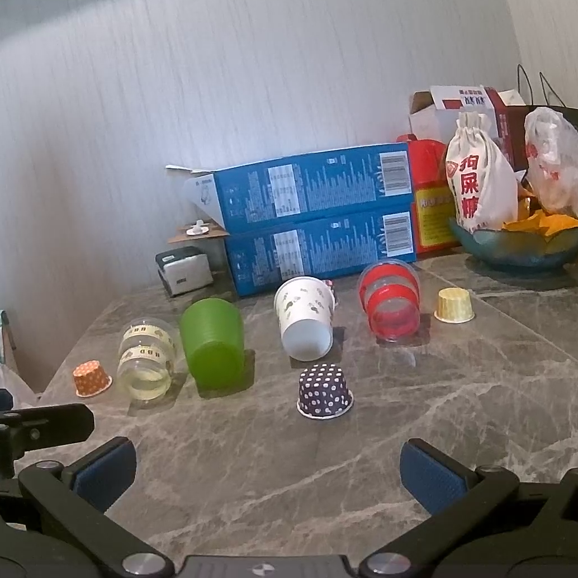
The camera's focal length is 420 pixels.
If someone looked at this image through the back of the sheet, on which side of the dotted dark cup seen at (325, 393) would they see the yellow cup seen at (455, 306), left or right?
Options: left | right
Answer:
left
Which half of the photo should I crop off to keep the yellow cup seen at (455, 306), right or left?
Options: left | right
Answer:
left
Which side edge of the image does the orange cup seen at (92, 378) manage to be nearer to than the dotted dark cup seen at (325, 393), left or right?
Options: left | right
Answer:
left
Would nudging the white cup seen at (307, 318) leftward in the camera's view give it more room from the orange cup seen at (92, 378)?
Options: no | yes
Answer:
no
